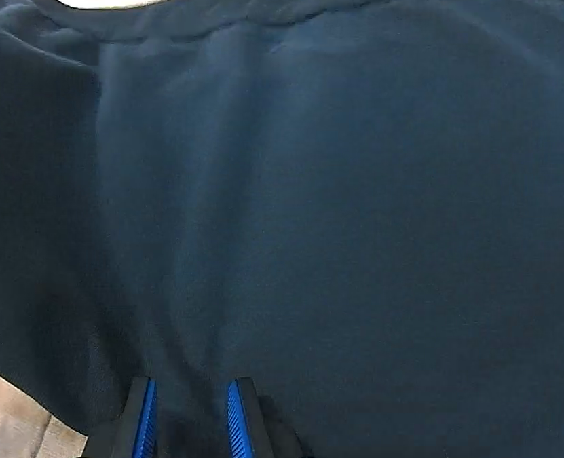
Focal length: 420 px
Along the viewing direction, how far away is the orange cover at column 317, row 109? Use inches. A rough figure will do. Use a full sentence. I can't spot any orange cover.
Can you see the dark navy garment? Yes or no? Yes
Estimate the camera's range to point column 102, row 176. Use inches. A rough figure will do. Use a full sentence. Point column 102, row 176 is at a depth of 7 in.
